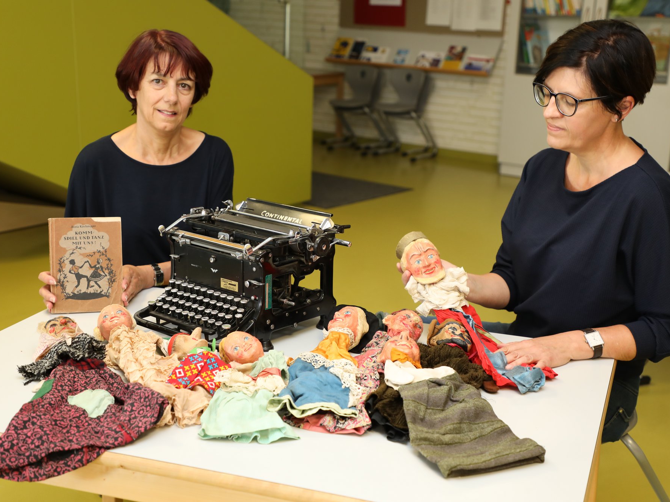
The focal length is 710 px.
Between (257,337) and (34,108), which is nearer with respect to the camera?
(257,337)

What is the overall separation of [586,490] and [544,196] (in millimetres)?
1024

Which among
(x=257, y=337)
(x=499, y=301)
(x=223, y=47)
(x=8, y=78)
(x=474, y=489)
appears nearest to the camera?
(x=474, y=489)

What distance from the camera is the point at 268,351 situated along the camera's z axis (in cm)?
168

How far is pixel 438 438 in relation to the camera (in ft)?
4.34

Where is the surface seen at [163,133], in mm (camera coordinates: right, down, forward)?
(-609, -417, 2503)

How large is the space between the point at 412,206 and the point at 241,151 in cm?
164

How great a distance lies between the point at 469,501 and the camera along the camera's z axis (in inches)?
47.0

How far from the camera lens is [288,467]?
1270mm

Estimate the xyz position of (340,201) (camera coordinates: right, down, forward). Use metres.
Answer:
(0.05, -0.45, 6.41)

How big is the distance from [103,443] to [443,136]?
25.6 ft

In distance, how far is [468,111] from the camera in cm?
840

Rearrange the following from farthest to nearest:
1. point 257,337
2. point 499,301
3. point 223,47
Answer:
1. point 223,47
2. point 499,301
3. point 257,337

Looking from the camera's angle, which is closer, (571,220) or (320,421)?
(320,421)

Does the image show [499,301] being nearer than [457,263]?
Yes

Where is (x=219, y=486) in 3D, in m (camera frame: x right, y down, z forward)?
(-0.21, 0.42, 1.25)

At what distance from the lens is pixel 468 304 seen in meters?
1.83

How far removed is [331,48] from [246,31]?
3926mm

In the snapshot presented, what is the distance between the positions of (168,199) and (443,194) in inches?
182

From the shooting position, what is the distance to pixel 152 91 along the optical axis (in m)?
2.35

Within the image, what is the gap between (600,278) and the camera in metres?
1.91

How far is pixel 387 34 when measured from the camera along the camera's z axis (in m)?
8.83

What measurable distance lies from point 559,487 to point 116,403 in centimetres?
89
